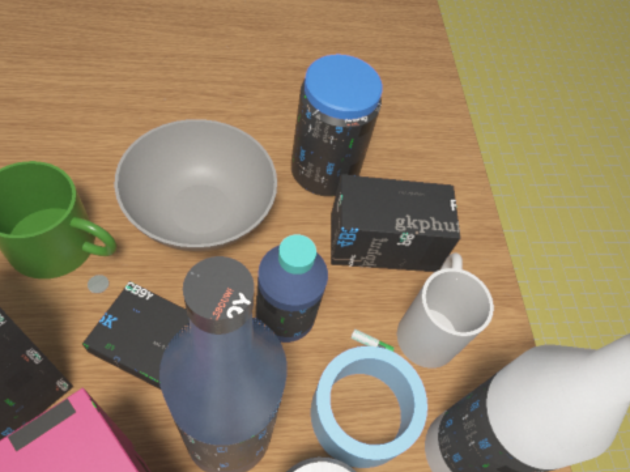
I'd like the distance from the camera to the mug near <451, 309>. Roughly is fine.
approximately 55 centimeters
In this picture, how far from the camera is the bowl near <195, 185>? Roughly is fine.
approximately 62 centimeters
How far from the camera would you say the jar near <333, 122> is? Roughly is fine.
approximately 53 centimeters
Is point <71, 249> or is point <467, 205> the farther one from the camera?
point <467, 205>
What distance is point <433, 208> from the camera at? Roughly is fine.
approximately 55 centimeters
How far back from the lens is point <59, 190>? Roughly is fine.
approximately 55 centimeters
Estimate how far from the lens point <395, 369> is. Roughly is fine.
approximately 49 centimeters
